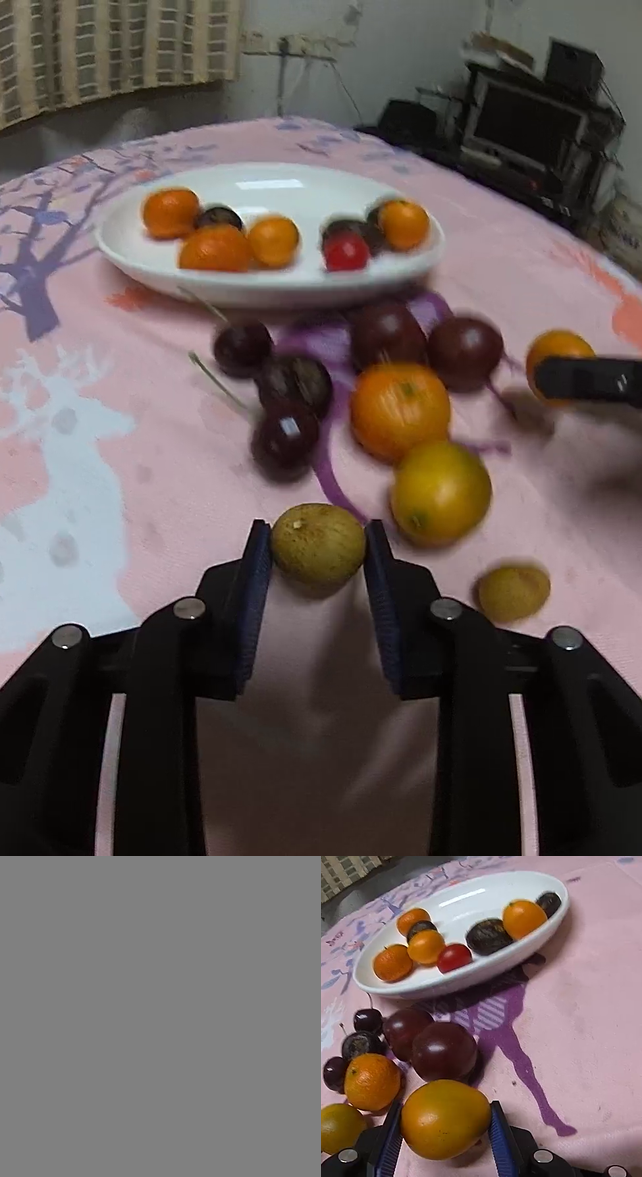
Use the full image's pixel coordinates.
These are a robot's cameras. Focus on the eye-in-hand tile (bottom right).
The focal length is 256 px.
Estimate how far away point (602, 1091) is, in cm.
11.4
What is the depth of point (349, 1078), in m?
0.167
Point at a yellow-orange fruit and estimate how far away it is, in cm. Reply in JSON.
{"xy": [444, 1119], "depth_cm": 10.0}
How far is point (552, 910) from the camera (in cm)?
19.2
